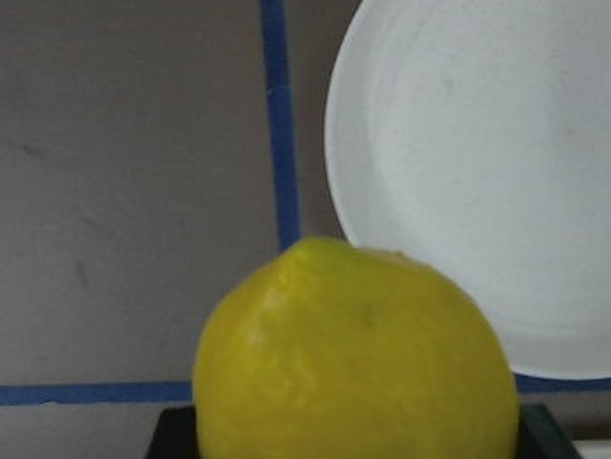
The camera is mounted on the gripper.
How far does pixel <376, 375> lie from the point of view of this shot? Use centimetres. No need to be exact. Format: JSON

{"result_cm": 13}

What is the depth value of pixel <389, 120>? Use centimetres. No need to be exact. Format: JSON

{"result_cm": 32}

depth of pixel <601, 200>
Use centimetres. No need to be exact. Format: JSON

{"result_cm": 32}

